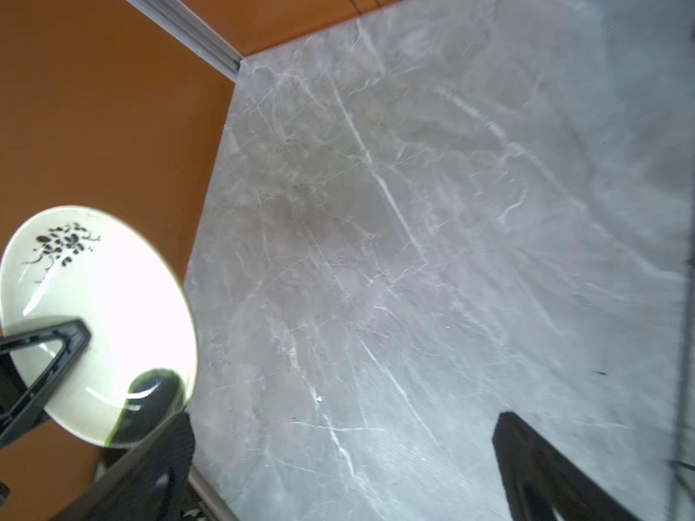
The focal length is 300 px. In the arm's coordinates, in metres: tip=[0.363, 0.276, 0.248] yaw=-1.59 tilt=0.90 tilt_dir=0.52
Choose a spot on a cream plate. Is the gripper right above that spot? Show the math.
Cream plate: at (81, 268)
Going straight down, the gripper lands at: (477, 373)
Offset right in the picture ≈ -0.191 m
Offset up in the picture ≈ 0.070 m
Picture right, in the arm's axes = (cos(yaw), sin(yaw)) = (cos(-1.59), sin(-1.59)) = (-0.019, -1.000)
Picture up, in the arm's axes = (-sin(yaw), cos(yaw)) = (1.000, -0.019)
Move = offset right × picture right + offset up × picture up = -0.191 × (-0.019, -1.000) + 0.070 × (1.000, -0.019) = (0.074, 0.190) m
Goal = tip + move = (0.363, 0.276) + (0.074, 0.190) = (0.437, 0.466) m
Length of the move = √(0.074² + 0.190²) = 0.204 m
Lined up (within 0.02 m)? 0.204 ≥ 0.02, so no
